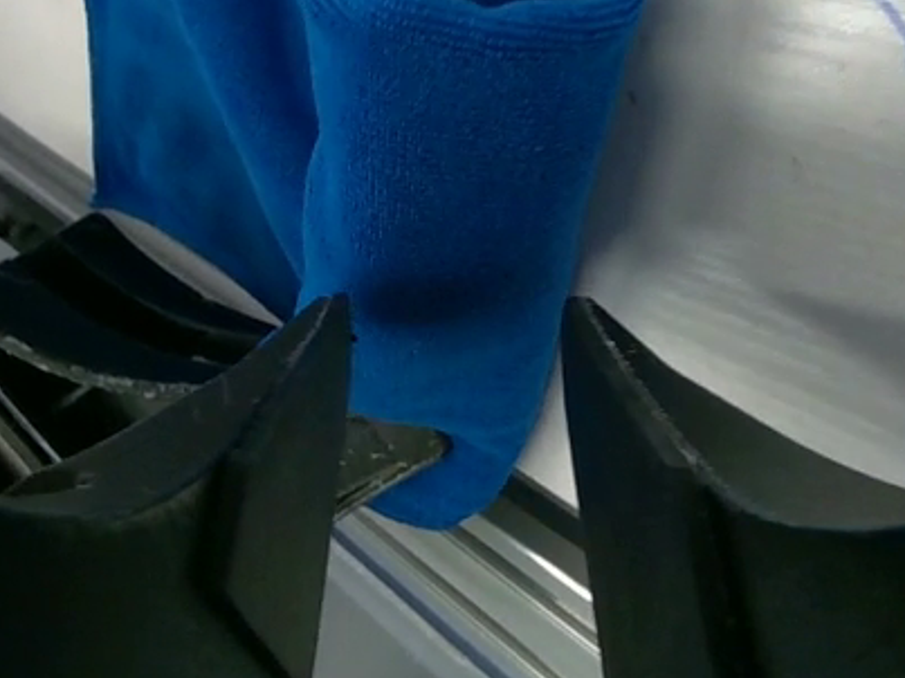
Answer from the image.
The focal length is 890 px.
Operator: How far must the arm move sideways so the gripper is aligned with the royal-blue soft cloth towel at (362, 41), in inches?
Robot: Left 0.5 in
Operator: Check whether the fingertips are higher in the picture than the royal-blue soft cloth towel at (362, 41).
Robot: No
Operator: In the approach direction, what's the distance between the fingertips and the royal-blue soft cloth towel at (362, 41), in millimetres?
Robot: Approximately 18 mm
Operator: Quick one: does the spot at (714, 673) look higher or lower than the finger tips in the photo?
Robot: Lower
